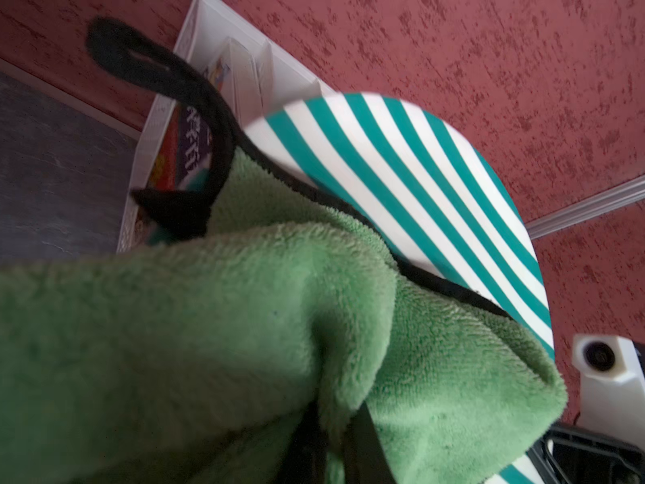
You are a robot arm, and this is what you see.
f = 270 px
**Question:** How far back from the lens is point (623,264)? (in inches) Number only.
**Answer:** 22.6

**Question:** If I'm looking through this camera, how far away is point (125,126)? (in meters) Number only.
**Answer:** 0.464

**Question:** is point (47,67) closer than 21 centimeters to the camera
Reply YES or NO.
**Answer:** NO

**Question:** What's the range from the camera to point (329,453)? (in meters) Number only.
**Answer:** 0.071

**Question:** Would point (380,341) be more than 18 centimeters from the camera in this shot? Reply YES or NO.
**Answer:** NO

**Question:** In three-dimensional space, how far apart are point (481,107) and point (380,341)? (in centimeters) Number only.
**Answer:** 49.8

